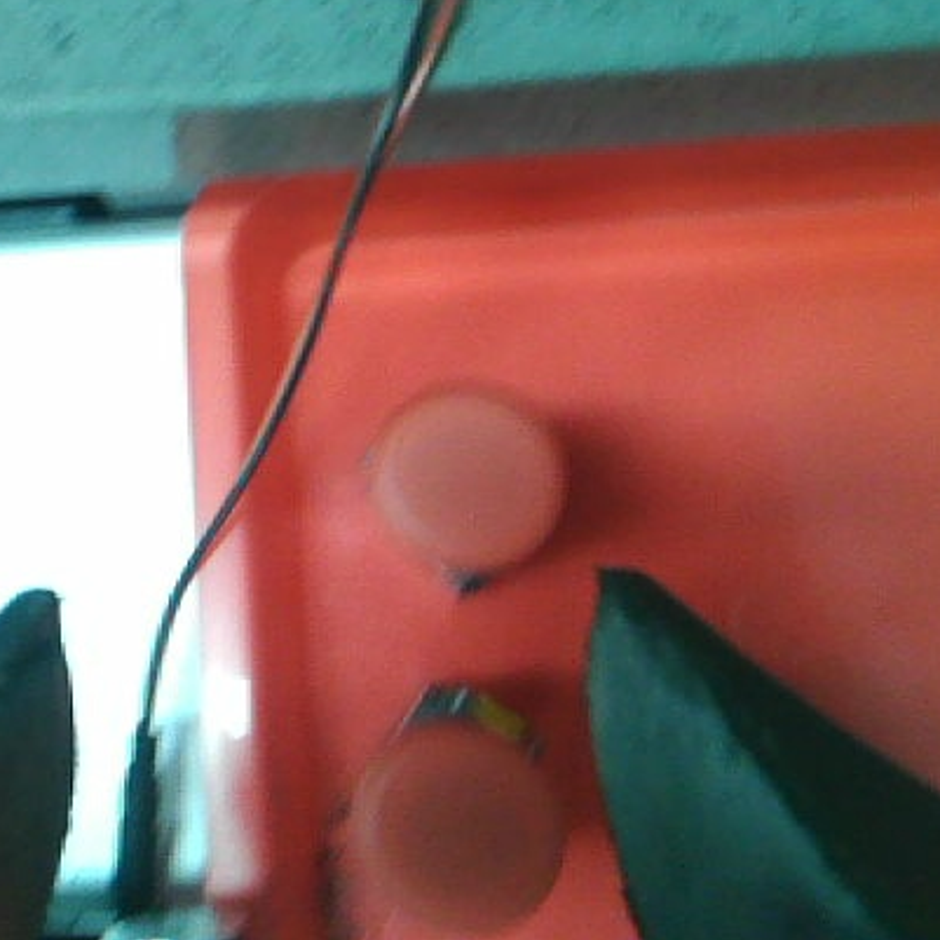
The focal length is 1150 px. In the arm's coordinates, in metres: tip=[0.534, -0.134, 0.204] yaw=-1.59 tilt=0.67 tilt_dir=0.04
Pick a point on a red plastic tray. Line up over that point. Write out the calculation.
Red plastic tray: pixel (793, 345)
Where the gripper would land: (386, 700)
Gap right in the picture ~ 0.108 m
Gap up in the picture ~ 0.087 m
Picture right, in the arm's axes = (cos(yaw), sin(yaw)) = (cos(-1.59), sin(-1.59)) = (-0.019, -1.000)
Picture up, in the arm's axes = (-sin(yaw), cos(yaw)) = (1.000, -0.019)
Move = gap right * picture right + gap up * picture up = 0.108 * (-0.019, -1.000) + 0.087 * (1.000, -0.019) = (0.085, -0.110) m
Goal = tip + move = (0.534, -0.134) + (0.085, -0.110) = (0.619, -0.244) m
Length of the move = sqrt(0.085**2 + (-0.110)**2) = 0.139 m
Lined up before the move (within 0.02 m)? 0.139 >= 0.02, so no
